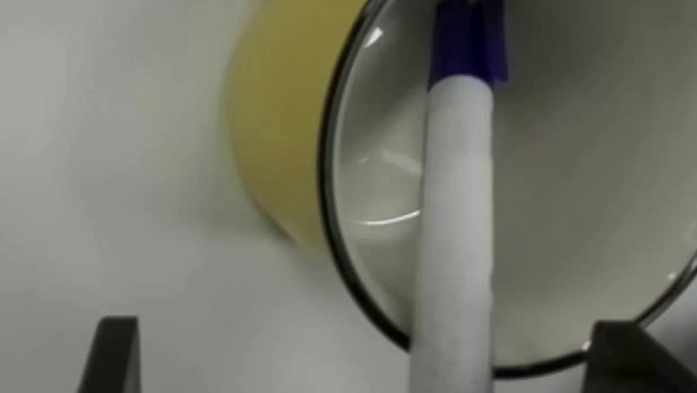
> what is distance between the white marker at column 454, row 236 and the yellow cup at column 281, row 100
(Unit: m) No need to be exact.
roughly 0.07 metres
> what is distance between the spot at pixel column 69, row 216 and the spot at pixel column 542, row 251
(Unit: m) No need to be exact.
roughly 0.12 metres
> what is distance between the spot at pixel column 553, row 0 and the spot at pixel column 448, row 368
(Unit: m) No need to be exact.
roughly 0.10 metres
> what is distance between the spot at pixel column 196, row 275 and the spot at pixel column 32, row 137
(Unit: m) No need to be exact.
roughly 0.06 metres
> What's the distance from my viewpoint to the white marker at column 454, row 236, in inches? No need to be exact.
roughly 7 inches
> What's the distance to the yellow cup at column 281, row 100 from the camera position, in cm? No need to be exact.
roughly 22 centimetres
